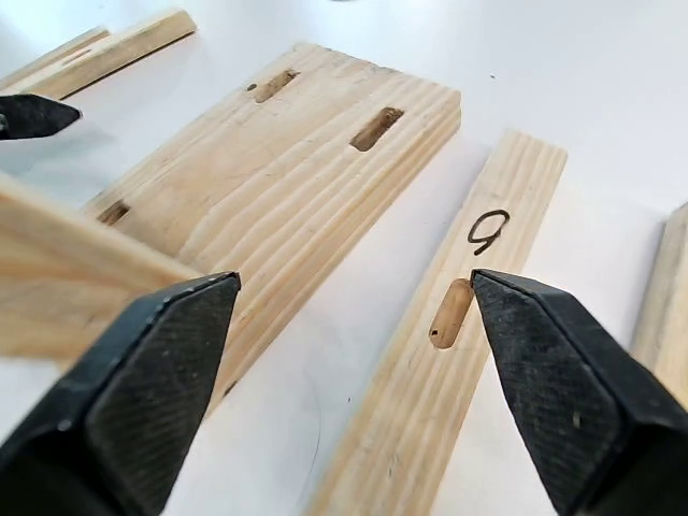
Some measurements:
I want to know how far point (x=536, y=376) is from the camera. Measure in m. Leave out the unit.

0.068

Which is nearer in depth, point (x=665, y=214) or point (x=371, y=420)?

point (x=371, y=420)

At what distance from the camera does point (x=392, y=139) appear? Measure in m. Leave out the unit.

0.185

